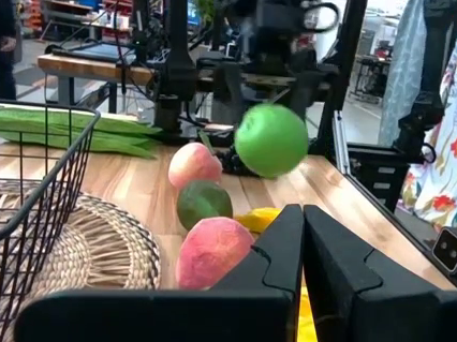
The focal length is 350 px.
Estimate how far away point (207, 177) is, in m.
0.522
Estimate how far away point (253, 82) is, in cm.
45.1
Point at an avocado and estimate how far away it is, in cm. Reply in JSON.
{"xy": [203, 202], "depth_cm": 41.6}
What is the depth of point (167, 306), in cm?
3.5
